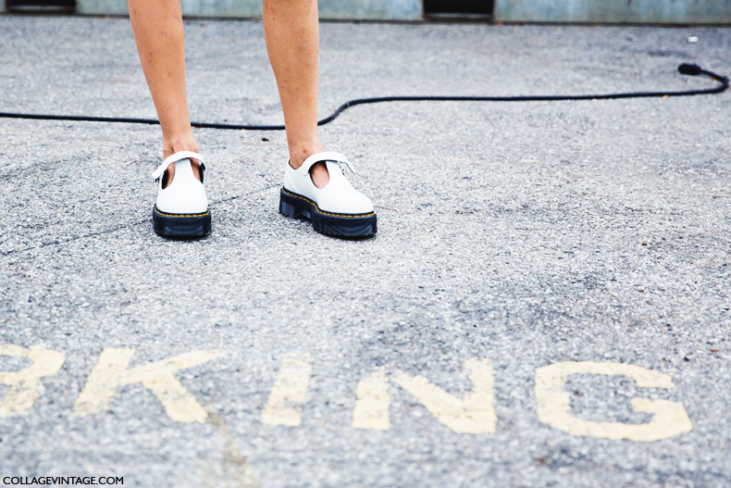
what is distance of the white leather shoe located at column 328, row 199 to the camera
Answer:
~209.6 centimetres.
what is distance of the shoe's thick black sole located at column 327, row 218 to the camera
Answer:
~209.7 centimetres.
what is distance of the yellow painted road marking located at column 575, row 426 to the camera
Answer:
~158.3 centimetres.
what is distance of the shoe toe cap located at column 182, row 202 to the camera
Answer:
~204.6 centimetres.
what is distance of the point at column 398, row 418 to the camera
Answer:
~158.9 centimetres.
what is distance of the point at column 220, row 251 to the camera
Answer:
~202.3 centimetres.
